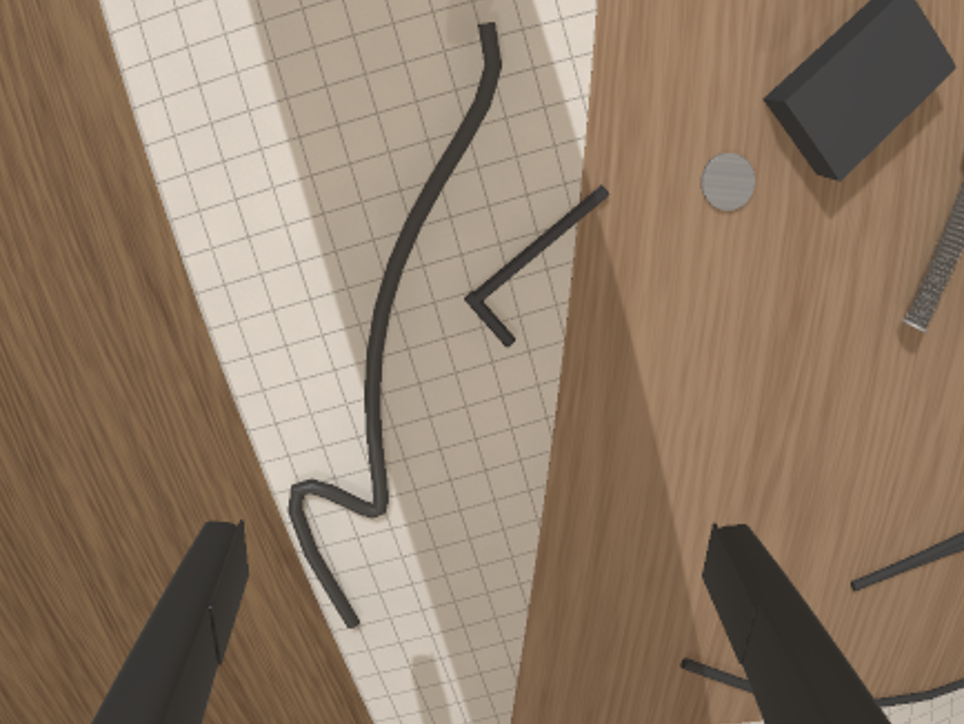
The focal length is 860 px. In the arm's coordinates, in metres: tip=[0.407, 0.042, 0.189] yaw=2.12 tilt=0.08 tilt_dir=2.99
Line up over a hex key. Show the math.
Hex key: at (523, 260)
Spot straight below the gripper: (439, 327)
Offset right in the picture ≈ 0.027 m
Offset up in the picture ≈ 0.025 m
Picture right, in the arm's axes = (cos(yaw), sin(yaw)) = (cos(2.12), sin(2.12)) = (-0.522, 0.853)
Picture up, in the arm's axes = (-sin(yaw), cos(yaw)) = (-0.853, -0.522)
Move = offset right × picture right + offset up × picture up = 0.027 × (-0.522, 0.853) + 0.025 × (-0.853, -0.522) = (-0.035, 0.010) m
Goal = tip + move = (0.407, 0.042) + (-0.035, 0.010) = (0.372, 0.052) m
Distance to move = √((-0.035)² + 0.010²) = 0.036 m
Already lined up (within 0.02 m)? 0.036 ≥ 0.02, so no
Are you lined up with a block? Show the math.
Block: at (860, 83)
Spot straight below the gripper: (439, 327)
Offset right in the picture ≈ 0.140 m
Offset up in the picture ≈ 0.090 m
Picture right, in the arm's axes = (cos(yaw), sin(yaw)) = (cos(2.12), sin(2.12)) = (-0.522, 0.853)
Picture up, in the arm's axes = (-sin(yaw), cos(yaw)) = (-0.853, -0.522)
Move = offset right × picture right + offset up × picture up = 0.140 × (-0.522, 0.853) + 0.090 × (-0.853, -0.522) = (-0.150, 0.072) m
Goal = tip + move = (0.407, 0.042) + (-0.150, 0.072) = (0.257, 0.114) m
Distance to move = √((-0.150)² + 0.072²) = 0.166 m
Lined up (within 0.02 m)? 0.166 ≥ 0.02, so no
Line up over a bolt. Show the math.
Bolt: at (960, 220)
Spot straight below the gripper: (439, 327)
Offset right in the picture ≈ 0.195 m
Offset up in the picture ≈ 0.044 m
Picture right, in the arm's axes = (cos(yaw), sin(yaw)) = (cos(2.12), sin(2.12)) = (-0.522, 0.853)
Picture up, in the arm's axes = (-sin(yaw), cos(yaw)) = (-0.853, -0.522)
Move = offset right × picture right + offset up × picture up = 0.195 × (-0.522, 0.853) + 0.044 × (-0.853, -0.522) = (-0.139, 0.143) m
Goal = tip + move = (0.407, 0.042) + (-0.139, 0.143) = (0.268, 0.185) m
Distance to move = √((-0.139)² + 0.143²) = 0.199 m
Already lined up (within 0.02 m)? 0.199 ≥ 0.02, so no
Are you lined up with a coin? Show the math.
Coin: at (727, 181)
Spot straight below the gripper: (439, 327)
Offset right in the picture ≈ 0.098 m
Offset up in the picture ≈ 0.054 m
Picture right, in the arm's axes = (cos(yaw), sin(yaw)) = (cos(2.12), sin(2.12)) = (-0.522, 0.853)
Picture up, in the arm's axes = (-sin(yaw), cos(yaw)) = (-0.853, -0.522)
Move = offset right × picture right + offset up × picture up = 0.098 × (-0.522, 0.853) + 0.054 × (-0.853, -0.522) = (-0.097, 0.055) m
Goal = tip + move = (0.407, 0.042) + (-0.097, 0.055) = (0.310, 0.097) m
Distance to move = √((-0.097)² + 0.055²) = 0.112 m
Lined up (within 0.02 m)? 0.112 ≥ 0.02, so no
